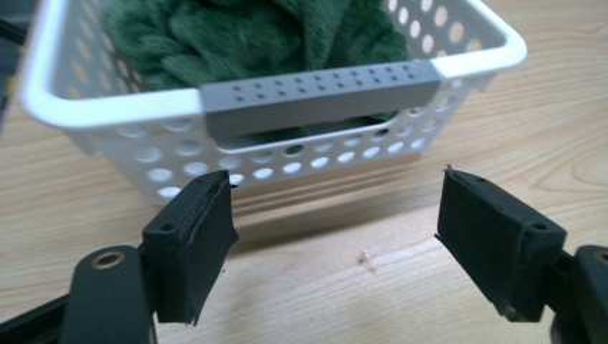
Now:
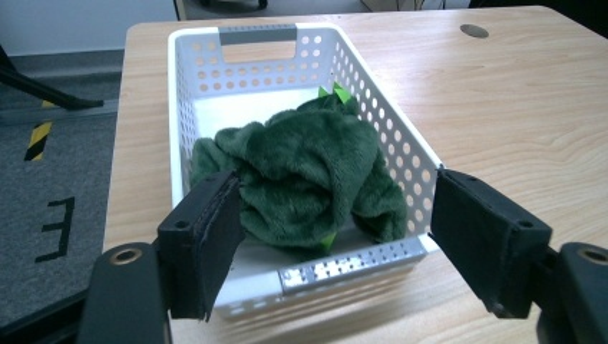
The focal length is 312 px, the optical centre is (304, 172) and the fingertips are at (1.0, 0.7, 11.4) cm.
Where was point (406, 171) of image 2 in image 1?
[414, 25]
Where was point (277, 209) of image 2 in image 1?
[219, 38]
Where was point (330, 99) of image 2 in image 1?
out of view
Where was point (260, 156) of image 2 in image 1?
out of view
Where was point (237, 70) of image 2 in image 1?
out of view
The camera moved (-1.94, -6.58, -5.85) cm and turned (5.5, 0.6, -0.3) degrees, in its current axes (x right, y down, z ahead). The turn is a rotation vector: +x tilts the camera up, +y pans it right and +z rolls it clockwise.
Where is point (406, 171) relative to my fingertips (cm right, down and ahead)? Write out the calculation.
In image 1: (414, 25)
Lens distortion: small
Corrected for the turn = (414, 25) rotated by (-5.5, -0.6, 0.3) degrees = (407, 61)
Disparity in y = 61 − 171 = -110 px
Pixels from centre = 61 − 172 = -111 px
Depth = (focal length × move down − pixels from centre × move ahead) ÷ disparity = (312 × (-6.58) − (-111) × (-5.85)) ÷ (-110) = (-2052.96 − 649.35) ÷ (-110) = -2702.31 ÷ (-110) = 24.6 cm
Right of the camera = (x − centre x) × depth ÷ focal length = (406 − 304) × 24.6 ÷ 312 = 8.0 cm
Down from the camera = (y − centre y) × depth ÷ focal length = (171 − 172) × 24.6 ÷ 312 = -0.1 cm
Offset = (right, down, depth) − fingertips = (8.0, -0.1, 24.6) − (1.0, 0.7, 11.4) = (7.0, -0.8, 13.2) cm
Between the fingers? no
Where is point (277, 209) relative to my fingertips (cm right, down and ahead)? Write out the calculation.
In image 1: (219, 38)
Lens distortion: small
Corrected for the turn = (219, 38) rotated by (-5.5, -0.6, 0.3) degrees = (219, 71)
Disparity in y = 71 − 209 = -138 px
Pixels from centre = 71 − 172 = -101 px
Depth = (focal length × move down − pixels from centre × move ahead) ÷ disparity = (312 × (-6.58) − (-101) × (-5.85)) ÷ (-138) = (-2052.96 − 590.85) ÷ (-138) = -2643.81 ÷ (-138) = 19.2 cm
Right of the camera = (x − centre x) × depth ÷ focal length = (277 − 304) × 19.2 ÷ 312 = -1.7 cm
Down from the camera = (y − centre y) × depth ÷ focal length = (209 − 172) × 19.2 ÷ 312 = 2.3 cm
Offset = (right, down, depth) − fingertips = (-1.7, 2.3, 19.2) − (1.0, 0.7, 11.4) = (-2.7, 1.6, 7.8) cm
Between the fingers? no
